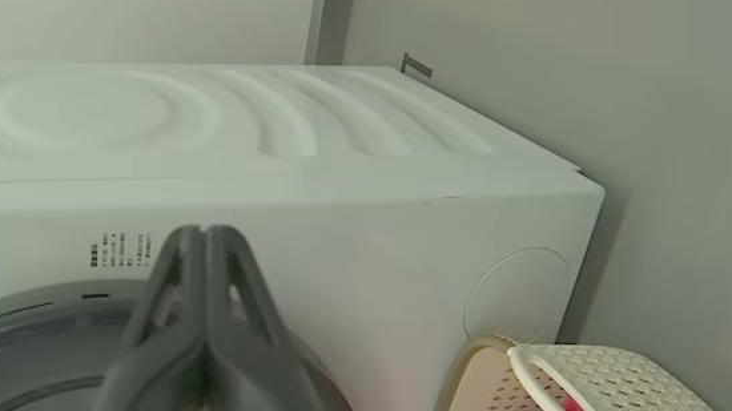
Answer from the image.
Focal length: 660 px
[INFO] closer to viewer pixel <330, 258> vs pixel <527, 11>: Pixel <330, 258>
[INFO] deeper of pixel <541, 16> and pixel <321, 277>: Pixel <541, 16>
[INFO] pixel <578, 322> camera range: 59.2 cm
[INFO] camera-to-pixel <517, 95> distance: 66.4 cm
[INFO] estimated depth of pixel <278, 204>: 41.8 cm
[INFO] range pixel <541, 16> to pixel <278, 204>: 32.3 cm
